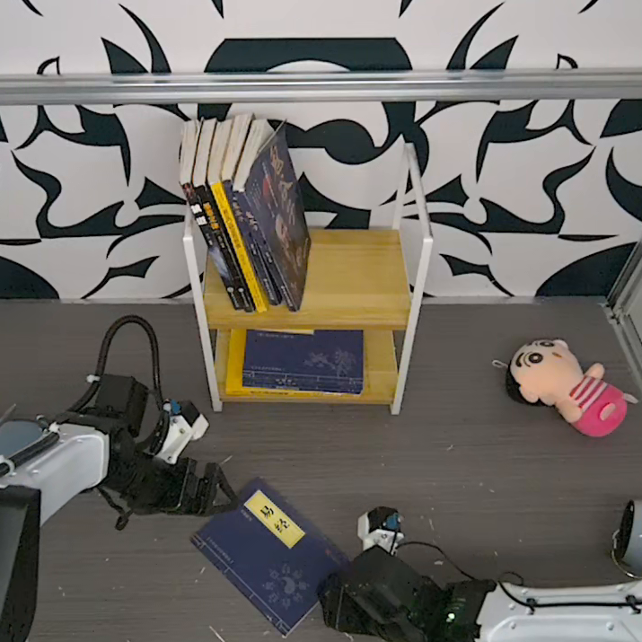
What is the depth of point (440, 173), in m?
1.097
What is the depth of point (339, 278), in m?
0.991
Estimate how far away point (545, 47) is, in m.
0.940
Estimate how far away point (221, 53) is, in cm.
93.8
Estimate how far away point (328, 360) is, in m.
1.053
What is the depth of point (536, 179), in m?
1.111
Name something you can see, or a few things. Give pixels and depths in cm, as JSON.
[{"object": "black deer antler book", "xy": [228, 252], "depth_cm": 85.9}, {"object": "black book standing on shelf", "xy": [193, 193], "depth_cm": 79.8}]
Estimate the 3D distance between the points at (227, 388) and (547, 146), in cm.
61.8
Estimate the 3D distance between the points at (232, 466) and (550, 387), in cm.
50.3
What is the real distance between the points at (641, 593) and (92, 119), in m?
0.918
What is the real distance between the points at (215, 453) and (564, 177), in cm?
72.2
